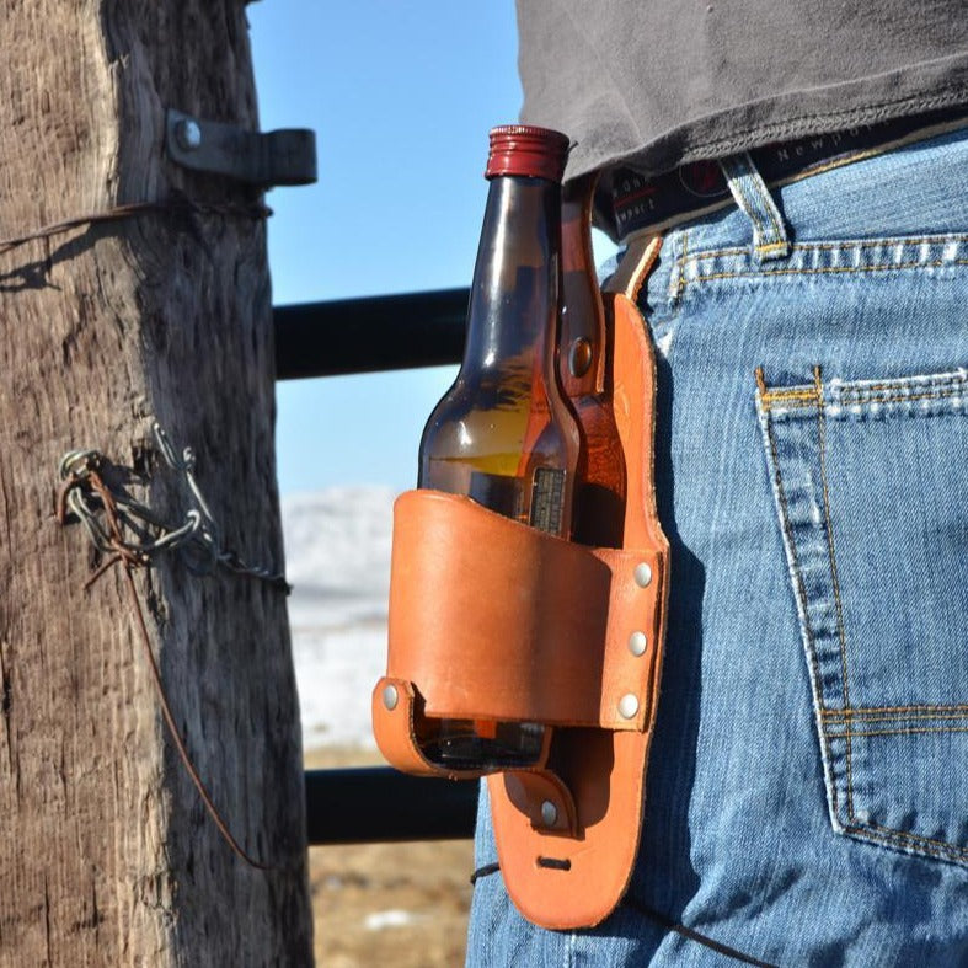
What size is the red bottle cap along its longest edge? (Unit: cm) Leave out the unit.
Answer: 2.9
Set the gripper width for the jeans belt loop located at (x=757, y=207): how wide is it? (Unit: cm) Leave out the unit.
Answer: 1.2
